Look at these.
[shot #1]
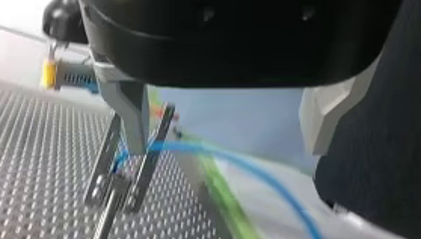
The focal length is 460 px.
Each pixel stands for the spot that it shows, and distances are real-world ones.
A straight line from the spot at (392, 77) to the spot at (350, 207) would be 25.3 cm long.
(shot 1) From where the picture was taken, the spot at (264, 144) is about 110.1 cm away.
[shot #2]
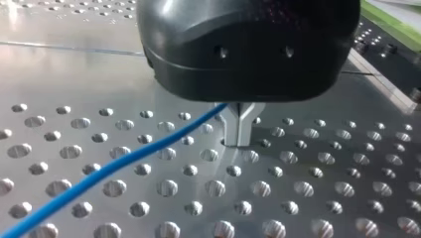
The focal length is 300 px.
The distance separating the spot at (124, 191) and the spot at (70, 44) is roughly 13.5 cm.
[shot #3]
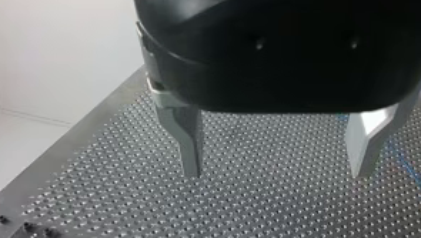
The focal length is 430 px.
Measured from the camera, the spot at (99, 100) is 195.7 cm away.
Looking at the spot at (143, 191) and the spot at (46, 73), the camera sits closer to the spot at (143, 191).
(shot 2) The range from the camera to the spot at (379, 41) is 31.7 cm.
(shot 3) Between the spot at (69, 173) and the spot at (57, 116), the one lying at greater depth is the spot at (57, 116).
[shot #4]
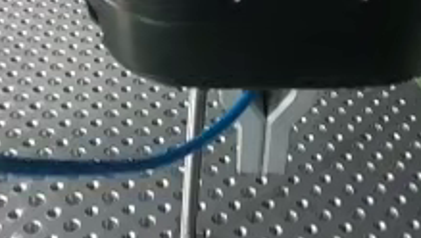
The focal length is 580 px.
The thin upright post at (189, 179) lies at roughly 26.9 cm from the camera.
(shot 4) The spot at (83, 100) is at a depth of 40.8 cm.
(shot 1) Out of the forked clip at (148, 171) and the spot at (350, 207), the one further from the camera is the spot at (350, 207).
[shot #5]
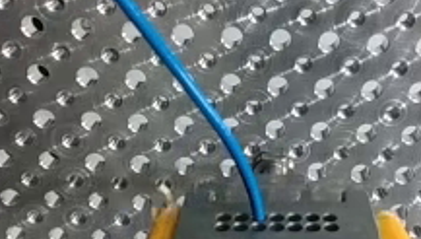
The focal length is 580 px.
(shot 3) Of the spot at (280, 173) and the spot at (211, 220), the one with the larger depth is the spot at (280, 173).
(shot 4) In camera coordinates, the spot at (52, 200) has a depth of 32.4 cm.
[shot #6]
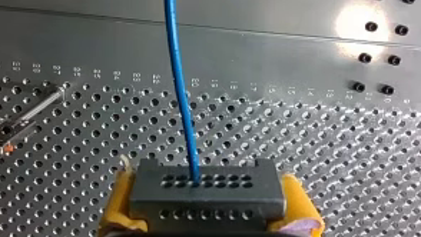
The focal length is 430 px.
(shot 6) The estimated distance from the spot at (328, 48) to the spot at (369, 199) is 17.9 cm.
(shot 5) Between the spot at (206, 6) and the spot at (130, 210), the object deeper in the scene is the spot at (130, 210).
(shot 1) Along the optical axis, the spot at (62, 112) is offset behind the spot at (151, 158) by 51.1 cm.
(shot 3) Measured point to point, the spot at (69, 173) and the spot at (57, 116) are 145.8 cm apart.
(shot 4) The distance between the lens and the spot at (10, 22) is 48.4 cm.
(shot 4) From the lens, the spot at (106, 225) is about 31.6 cm away.
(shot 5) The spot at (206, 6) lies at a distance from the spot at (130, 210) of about 10.3 cm.
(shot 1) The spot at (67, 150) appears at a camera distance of 60.2 cm.
